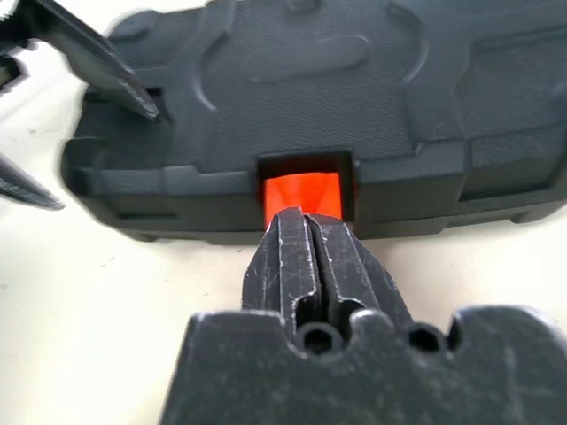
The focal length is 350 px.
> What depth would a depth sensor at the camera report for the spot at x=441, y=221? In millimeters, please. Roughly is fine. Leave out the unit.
134
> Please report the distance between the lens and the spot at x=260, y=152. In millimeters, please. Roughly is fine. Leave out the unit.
133
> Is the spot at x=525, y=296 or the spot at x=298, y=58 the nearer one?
spot at x=525, y=296
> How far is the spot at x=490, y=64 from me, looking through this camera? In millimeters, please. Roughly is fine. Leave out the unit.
132
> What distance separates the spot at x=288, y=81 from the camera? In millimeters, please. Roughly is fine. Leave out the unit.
149
